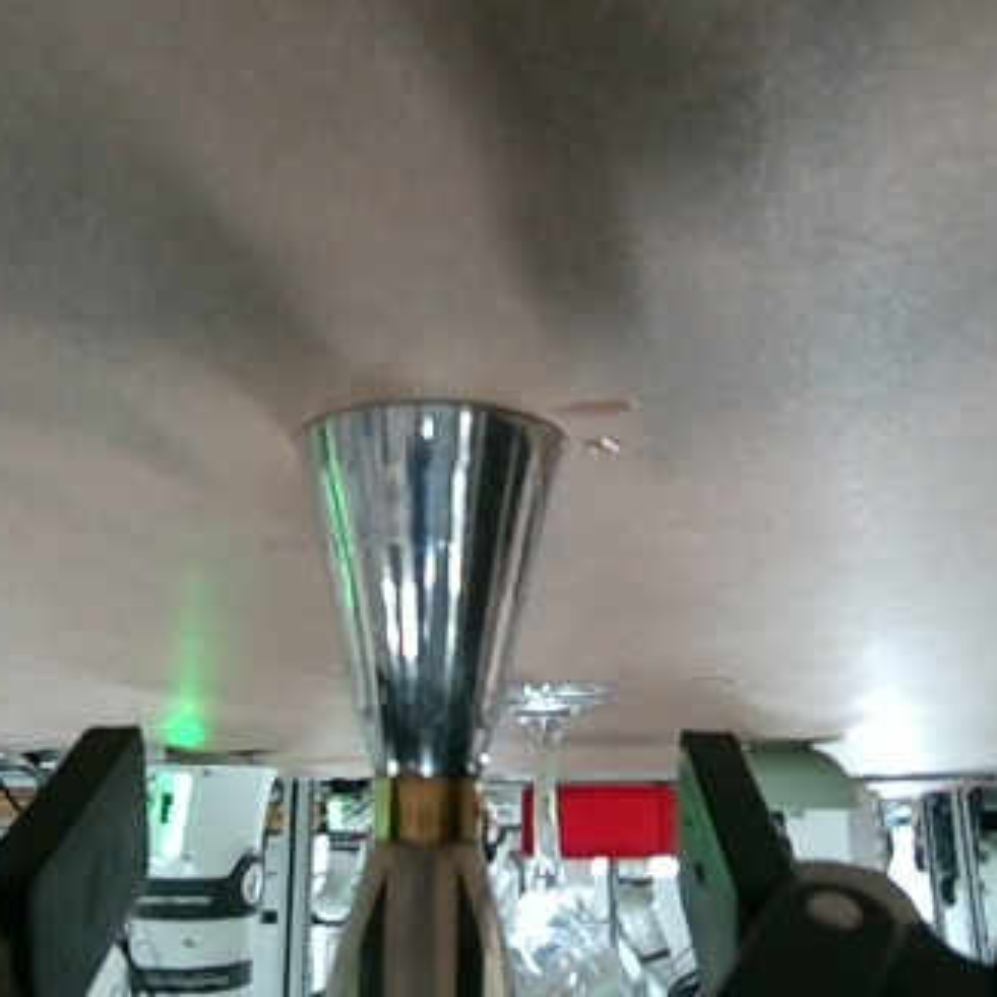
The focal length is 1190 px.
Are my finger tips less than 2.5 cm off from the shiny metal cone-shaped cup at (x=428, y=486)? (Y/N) N
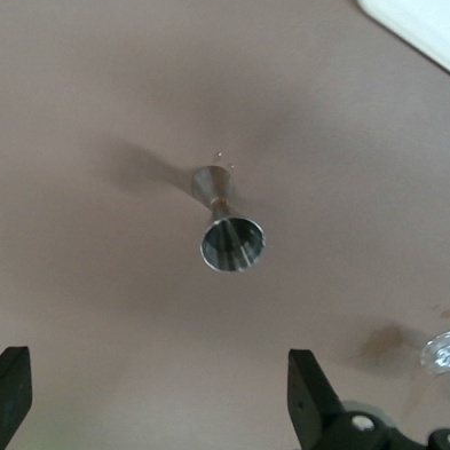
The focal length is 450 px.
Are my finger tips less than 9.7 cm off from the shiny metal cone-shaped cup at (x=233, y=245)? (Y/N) N
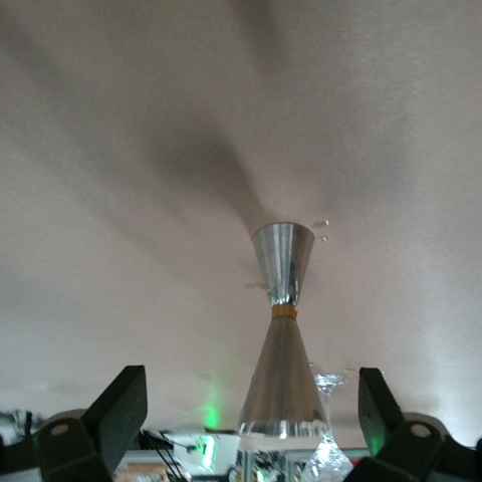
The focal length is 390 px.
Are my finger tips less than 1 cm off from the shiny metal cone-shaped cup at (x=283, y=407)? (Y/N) N
